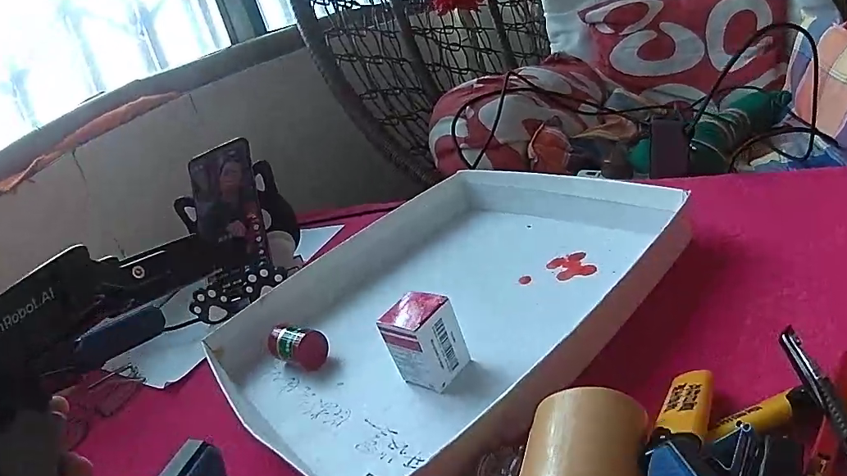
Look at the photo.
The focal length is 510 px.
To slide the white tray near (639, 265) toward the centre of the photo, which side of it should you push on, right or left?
right
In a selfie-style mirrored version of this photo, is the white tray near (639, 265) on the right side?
no
